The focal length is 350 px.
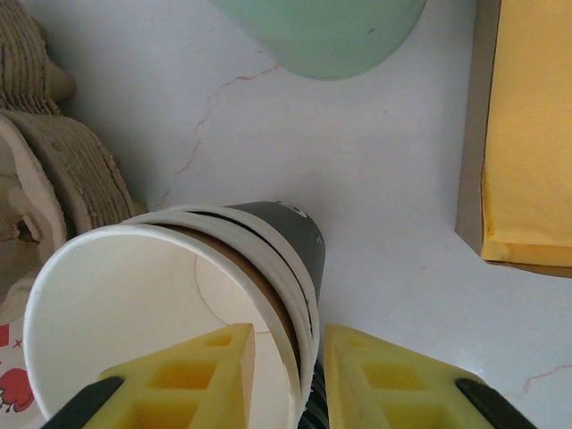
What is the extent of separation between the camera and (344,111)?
21.1cm

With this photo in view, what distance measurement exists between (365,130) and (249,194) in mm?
85

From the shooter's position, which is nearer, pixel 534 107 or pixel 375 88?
pixel 534 107

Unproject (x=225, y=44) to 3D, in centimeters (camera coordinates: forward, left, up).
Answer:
(22.2, 3.7, 10.8)

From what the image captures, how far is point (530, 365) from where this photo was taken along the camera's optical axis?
0.21 metres

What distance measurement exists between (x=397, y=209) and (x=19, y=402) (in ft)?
1.11

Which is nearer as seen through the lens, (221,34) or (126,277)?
(126,277)

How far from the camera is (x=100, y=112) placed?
0.835 feet

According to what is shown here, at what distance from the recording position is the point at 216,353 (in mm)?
74

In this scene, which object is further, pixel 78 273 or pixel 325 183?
pixel 325 183

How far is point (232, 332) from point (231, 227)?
0.03 meters

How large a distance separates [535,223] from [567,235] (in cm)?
1.5

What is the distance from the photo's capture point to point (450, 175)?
7.94 inches

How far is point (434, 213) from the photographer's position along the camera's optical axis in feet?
0.68

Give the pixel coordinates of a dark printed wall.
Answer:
(299,234)

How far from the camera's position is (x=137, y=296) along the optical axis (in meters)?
0.14

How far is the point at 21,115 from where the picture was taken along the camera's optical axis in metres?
0.18

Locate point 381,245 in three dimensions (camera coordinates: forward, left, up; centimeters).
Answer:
(21.9, -6.0, -1.9)
